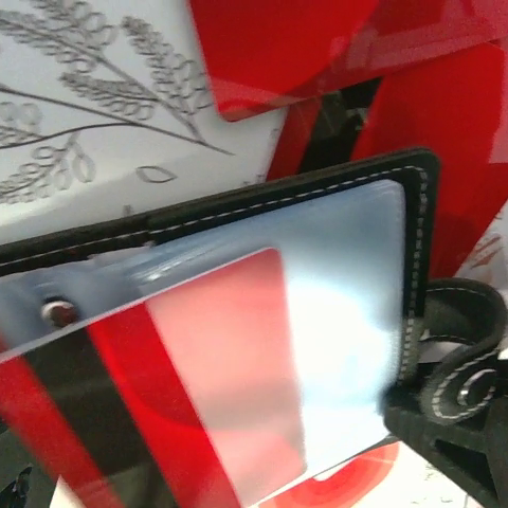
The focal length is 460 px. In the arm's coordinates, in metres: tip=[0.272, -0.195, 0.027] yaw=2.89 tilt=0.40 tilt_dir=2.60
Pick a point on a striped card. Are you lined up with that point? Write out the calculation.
Striped card: at (175, 393)
Going straight down, the gripper lands at: (258, 384)
Offset right in the image ≈ -0.018 m
Offset up in the image ≈ 0.007 m
Image right, in the arm's axes = (cos(yaw), sin(yaw)) = (cos(2.89), sin(2.89)) = (-0.969, 0.249)
Image up, in the arm's axes = (-sin(yaw), cos(yaw)) = (-0.249, -0.969)
Move = offset right × image right + offset up × image up = -0.018 × (-0.969, 0.249) + 0.007 × (-0.249, -0.969) = (0.016, -0.011) m
Goal = tip + move = (0.272, -0.195) + (0.016, -0.011) = (0.288, -0.206) m
Distance to move = √(0.016² + (-0.011)²) = 0.019 m
Lined up (within 0.02 m)? 0.019 < 0.02, so yes
